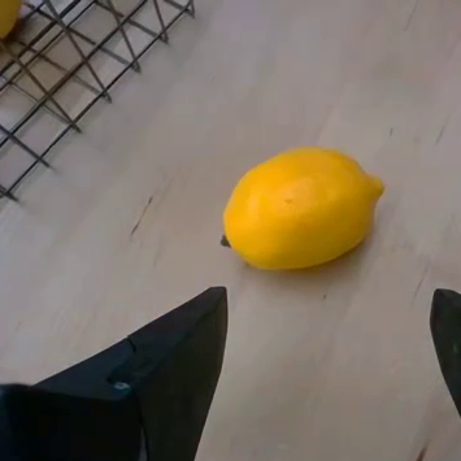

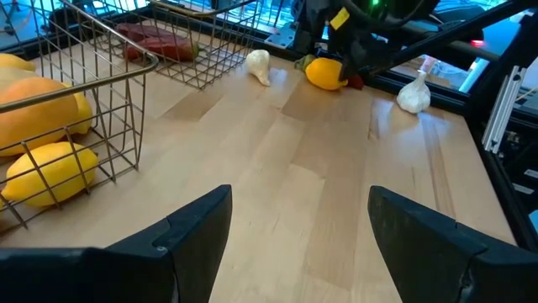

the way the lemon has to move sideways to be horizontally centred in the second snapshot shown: right.
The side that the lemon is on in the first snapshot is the right.
